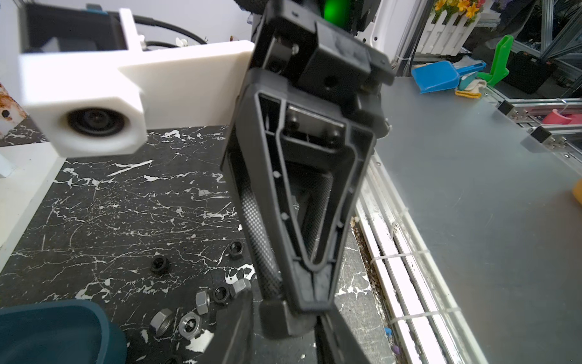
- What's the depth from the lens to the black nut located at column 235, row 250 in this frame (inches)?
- I'd say 12.5 inches.
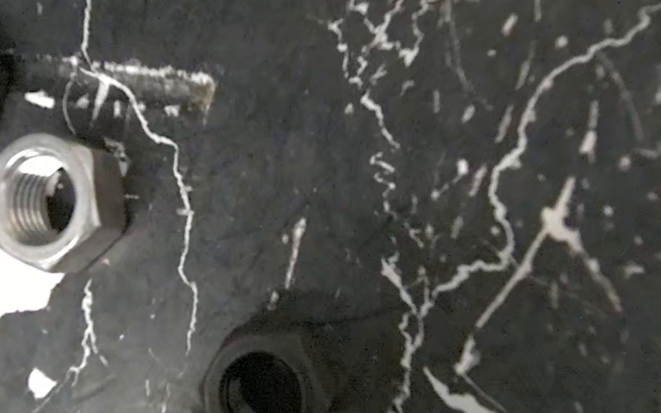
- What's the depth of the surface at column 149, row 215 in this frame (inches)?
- I'd say 4.5 inches.
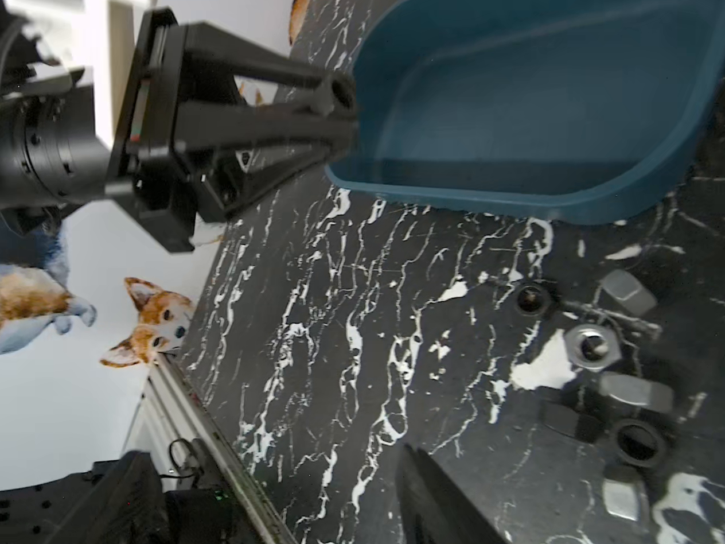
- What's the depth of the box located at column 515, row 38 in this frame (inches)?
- I'd say 13.3 inches.
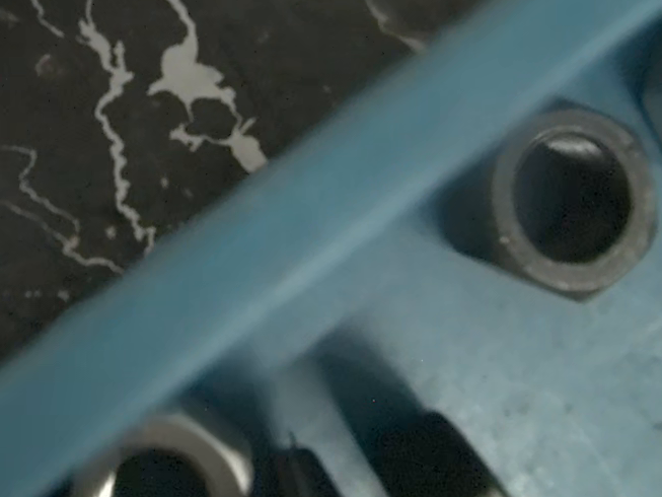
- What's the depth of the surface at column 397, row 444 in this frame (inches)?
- I'd say 4.1 inches.
